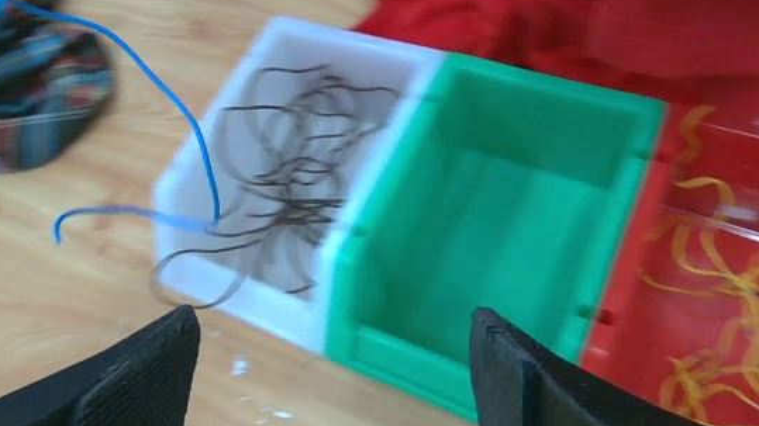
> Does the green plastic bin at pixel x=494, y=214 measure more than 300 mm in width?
No.
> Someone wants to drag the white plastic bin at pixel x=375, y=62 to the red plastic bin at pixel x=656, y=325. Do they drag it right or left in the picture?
Right.
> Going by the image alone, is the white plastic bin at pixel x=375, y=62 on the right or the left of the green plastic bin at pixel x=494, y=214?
Left.
